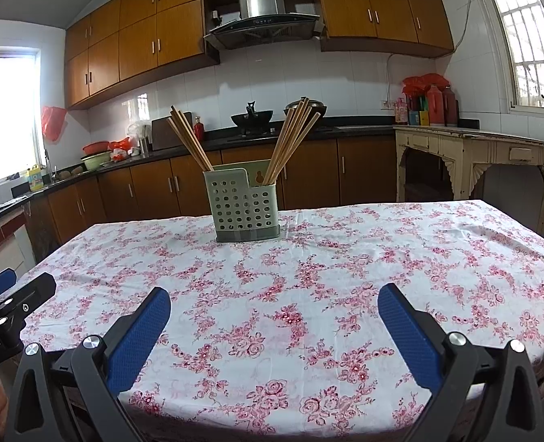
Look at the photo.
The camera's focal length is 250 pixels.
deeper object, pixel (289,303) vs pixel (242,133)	Pixel (242,133).
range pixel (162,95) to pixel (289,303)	2.4 m.
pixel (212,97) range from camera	2.0 m.
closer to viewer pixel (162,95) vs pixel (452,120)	Pixel (452,120).
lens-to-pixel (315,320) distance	0.3 m.
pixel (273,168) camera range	0.4 m.
